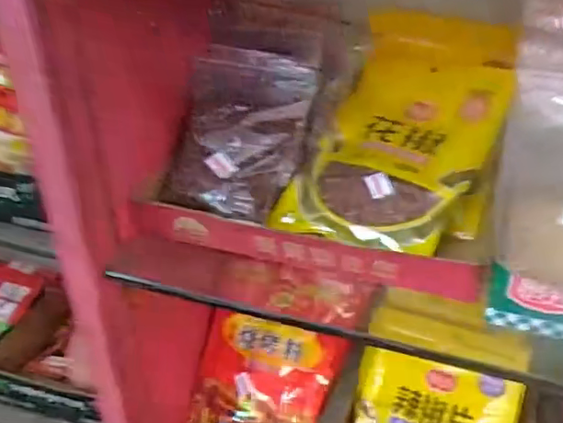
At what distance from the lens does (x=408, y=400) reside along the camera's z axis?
562mm

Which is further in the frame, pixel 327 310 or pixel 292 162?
pixel 327 310

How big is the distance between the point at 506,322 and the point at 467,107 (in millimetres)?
191

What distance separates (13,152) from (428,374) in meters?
0.44

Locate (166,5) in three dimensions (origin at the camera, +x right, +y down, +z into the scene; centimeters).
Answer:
(-9.5, -17.0, 46.1)

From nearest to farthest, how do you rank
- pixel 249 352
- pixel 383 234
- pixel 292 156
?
pixel 383 234
pixel 292 156
pixel 249 352

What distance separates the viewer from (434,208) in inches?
17.33

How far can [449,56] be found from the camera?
1.613ft

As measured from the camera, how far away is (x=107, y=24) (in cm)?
41.3

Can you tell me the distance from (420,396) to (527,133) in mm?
278

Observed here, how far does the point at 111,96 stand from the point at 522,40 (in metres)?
0.33

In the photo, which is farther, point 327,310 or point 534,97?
point 327,310

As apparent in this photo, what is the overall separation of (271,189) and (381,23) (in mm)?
189

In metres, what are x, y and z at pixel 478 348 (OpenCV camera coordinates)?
(0.208, 0.144, 0.589)

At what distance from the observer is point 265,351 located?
0.62m

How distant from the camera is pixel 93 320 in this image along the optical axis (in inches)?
17.66

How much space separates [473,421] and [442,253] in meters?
0.20

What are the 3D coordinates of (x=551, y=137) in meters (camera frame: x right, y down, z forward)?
(0.217, -0.060, 0.448)

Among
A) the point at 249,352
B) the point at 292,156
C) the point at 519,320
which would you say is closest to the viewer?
the point at 519,320

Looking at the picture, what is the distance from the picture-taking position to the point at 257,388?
617mm

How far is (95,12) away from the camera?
403 mm

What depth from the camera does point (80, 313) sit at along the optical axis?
442 millimetres
